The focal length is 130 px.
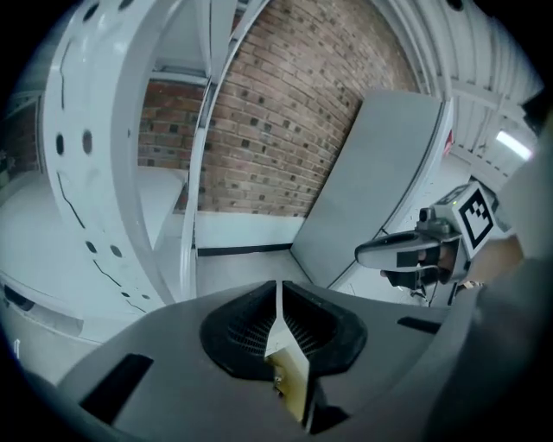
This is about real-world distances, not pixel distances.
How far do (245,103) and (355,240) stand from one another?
37.58 inches

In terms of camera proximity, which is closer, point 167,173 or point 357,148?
point 167,173

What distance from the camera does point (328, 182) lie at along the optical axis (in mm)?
891

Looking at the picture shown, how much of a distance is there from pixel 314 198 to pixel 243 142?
2.317 ft

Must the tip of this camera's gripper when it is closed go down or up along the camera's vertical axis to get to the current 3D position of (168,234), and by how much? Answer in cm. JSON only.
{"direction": "down", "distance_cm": 3.7}

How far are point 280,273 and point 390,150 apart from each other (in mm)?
1105

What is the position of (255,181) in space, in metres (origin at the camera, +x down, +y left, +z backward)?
(-0.235, 0.143, -0.776)

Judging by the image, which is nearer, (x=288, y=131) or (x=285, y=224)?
(x=288, y=131)

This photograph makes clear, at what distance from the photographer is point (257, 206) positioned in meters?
0.90

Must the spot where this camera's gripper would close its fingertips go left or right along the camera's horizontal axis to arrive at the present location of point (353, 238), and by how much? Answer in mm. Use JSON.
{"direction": "right", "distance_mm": 451}

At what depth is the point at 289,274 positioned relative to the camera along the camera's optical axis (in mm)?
1018

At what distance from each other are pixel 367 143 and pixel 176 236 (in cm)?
130.3

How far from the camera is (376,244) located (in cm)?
15.0

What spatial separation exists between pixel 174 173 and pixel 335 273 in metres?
1.07

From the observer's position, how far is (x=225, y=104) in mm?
460

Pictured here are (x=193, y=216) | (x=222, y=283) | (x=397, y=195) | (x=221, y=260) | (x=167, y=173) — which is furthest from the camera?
(x=221, y=260)

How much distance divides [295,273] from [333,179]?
0.80 m

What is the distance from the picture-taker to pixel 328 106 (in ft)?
2.10

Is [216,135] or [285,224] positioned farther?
[285,224]

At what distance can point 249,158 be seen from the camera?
2.219ft

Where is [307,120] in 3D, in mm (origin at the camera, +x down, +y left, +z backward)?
(-594, -170, -657)

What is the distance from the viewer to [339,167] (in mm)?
813

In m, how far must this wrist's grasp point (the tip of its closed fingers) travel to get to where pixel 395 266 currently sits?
0.13

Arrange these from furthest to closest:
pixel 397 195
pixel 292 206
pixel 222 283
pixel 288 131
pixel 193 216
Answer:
pixel 292 206 > pixel 222 283 > pixel 288 131 > pixel 397 195 > pixel 193 216

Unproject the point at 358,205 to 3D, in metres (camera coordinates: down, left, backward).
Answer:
(-0.088, -0.476, -0.707)

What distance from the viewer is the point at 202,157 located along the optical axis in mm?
569

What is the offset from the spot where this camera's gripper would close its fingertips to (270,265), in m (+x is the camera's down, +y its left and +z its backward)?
(0.323, 0.071, -0.924)
